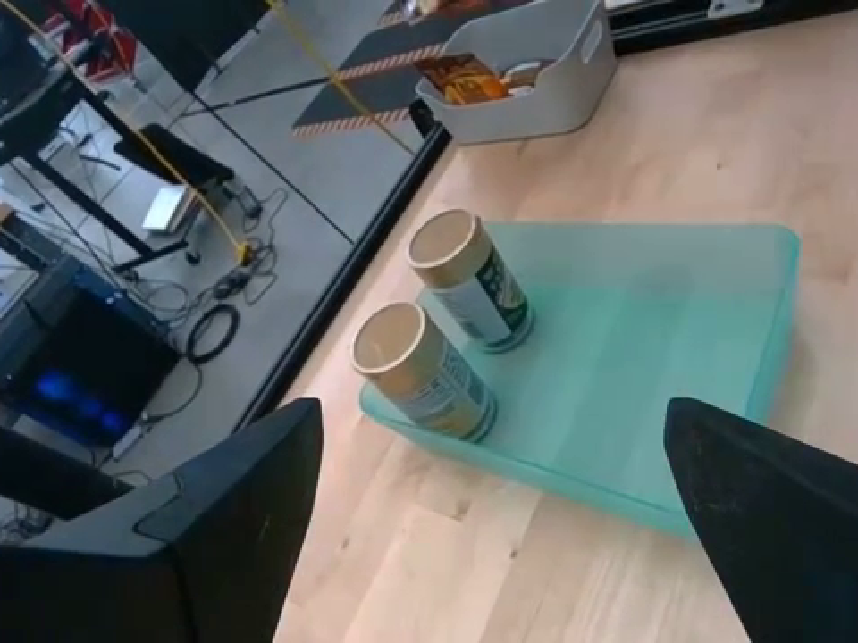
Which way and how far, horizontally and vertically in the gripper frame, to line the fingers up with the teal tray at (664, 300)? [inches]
It's 6.2 inches to the right and 2.8 inches down in the gripper's frame.
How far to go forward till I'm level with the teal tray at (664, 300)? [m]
0.310 metres or so.
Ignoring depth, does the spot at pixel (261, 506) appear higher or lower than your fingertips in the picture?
The spot at pixel (261, 506) is lower in the picture.
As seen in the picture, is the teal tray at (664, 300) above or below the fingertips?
The teal tray at (664, 300) appears above the fingertips in the picture.
